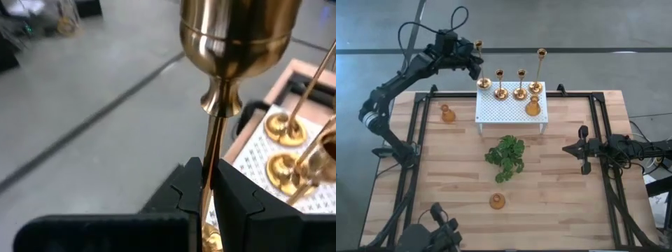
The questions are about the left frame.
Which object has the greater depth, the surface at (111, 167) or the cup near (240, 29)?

Farther: the surface at (111, 167)

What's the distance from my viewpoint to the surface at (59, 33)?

260.9 cm.

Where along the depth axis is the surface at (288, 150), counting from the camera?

It's roughly 32.4 cm from the lens.

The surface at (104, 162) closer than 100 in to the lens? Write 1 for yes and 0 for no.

1

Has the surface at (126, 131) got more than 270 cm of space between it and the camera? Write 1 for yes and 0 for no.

0

